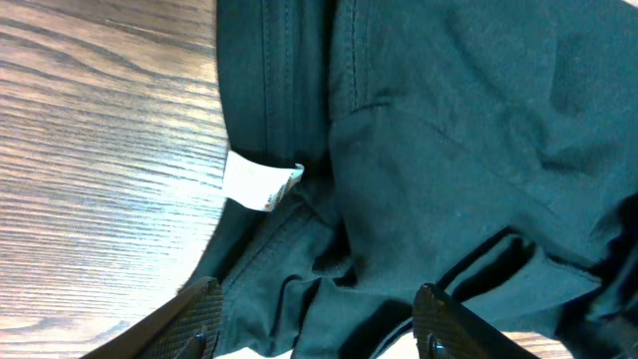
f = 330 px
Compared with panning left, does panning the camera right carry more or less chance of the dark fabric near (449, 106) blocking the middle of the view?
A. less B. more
B
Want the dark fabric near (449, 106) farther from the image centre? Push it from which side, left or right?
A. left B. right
A
